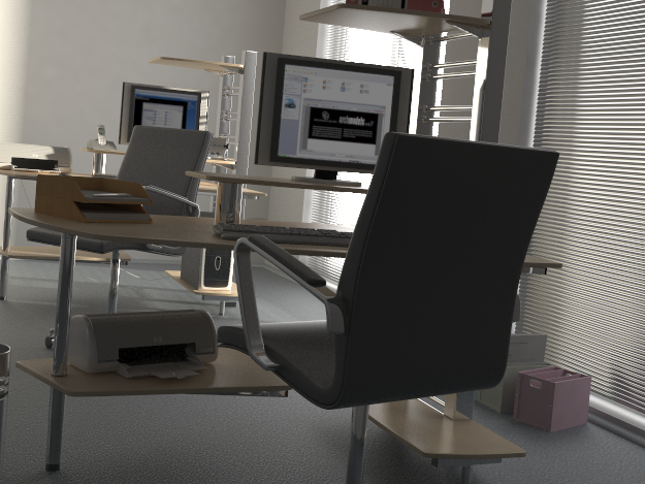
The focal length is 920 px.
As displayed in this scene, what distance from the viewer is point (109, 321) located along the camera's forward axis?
111 inches

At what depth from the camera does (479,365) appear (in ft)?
6.97

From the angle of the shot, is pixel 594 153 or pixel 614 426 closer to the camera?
pixel 614 426

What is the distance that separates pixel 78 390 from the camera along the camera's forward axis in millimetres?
2595

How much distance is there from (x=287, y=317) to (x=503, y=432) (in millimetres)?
2238

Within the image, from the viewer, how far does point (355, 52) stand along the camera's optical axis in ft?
20.6

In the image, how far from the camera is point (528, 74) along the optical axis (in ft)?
14.0

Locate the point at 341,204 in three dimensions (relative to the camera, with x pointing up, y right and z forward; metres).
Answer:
(0.27, 0.14, 6.72)

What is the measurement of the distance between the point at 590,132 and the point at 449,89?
46.8 inches

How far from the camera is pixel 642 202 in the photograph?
358cm

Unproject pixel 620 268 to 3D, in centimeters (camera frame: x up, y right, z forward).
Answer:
(-11, 122, 369)

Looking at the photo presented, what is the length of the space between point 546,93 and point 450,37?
1.12 m

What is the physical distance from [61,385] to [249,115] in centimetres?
317

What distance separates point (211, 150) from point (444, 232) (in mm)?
3828

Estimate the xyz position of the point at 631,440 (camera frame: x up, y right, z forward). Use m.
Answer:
(-0.76, 1.18, 3.45)

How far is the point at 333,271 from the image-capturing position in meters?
6.47

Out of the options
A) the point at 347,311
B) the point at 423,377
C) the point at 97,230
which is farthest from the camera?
the point at 97,230

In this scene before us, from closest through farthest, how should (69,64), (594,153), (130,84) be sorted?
(594,153), (130,84), (69,64)

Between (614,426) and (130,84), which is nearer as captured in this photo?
(614,426)

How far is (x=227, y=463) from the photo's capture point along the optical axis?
115 inches

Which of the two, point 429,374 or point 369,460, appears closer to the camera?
point 429,374

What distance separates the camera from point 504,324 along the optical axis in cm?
215

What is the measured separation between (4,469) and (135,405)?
76 cm
